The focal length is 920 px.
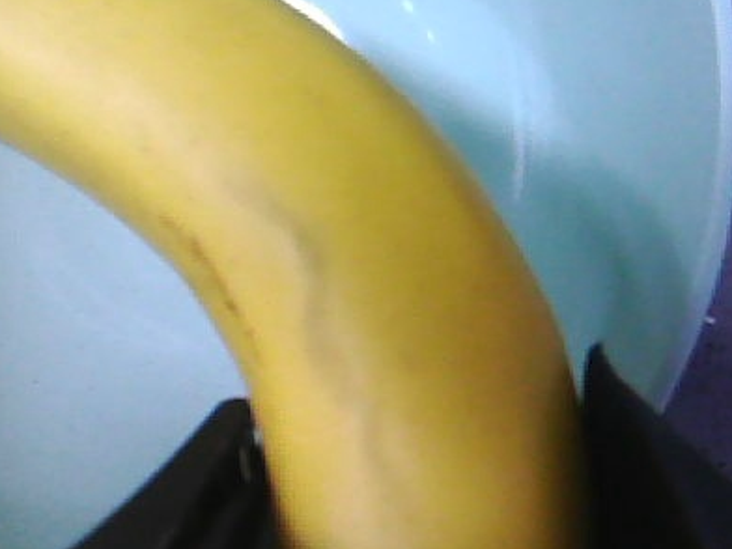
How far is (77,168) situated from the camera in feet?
0.325

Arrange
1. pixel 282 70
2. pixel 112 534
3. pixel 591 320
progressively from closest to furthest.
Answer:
pixel 112 534
pixel 282 70
pixel 591 320

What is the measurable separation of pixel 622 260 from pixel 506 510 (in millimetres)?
75

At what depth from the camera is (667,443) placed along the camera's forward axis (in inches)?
3.66

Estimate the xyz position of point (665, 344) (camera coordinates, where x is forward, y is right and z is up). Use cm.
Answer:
(14.1, 4.6, -1.1)

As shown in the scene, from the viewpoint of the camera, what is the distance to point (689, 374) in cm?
23.9

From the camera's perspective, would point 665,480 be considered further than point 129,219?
No

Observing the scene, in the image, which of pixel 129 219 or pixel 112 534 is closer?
pixel 112 534

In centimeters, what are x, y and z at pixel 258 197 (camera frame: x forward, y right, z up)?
(10.2, -1.2, 0.9)

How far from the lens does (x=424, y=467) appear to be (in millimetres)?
96

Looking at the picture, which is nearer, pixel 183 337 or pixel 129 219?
pixel 129 219

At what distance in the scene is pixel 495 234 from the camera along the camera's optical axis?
11.1cm

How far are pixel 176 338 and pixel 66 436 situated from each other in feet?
0.104

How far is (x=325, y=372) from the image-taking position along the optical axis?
10.0cm

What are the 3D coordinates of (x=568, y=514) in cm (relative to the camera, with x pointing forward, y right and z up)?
(9.7, 2.1, -2.5)

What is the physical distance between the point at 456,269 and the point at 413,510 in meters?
0.026

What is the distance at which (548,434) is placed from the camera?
10.3cm

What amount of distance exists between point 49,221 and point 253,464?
0.476ft

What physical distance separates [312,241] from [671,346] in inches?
2.63

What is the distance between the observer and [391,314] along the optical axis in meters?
0.100

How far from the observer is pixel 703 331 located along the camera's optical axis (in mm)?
239

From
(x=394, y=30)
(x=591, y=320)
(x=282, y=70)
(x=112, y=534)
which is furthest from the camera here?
(x=394, y=30)
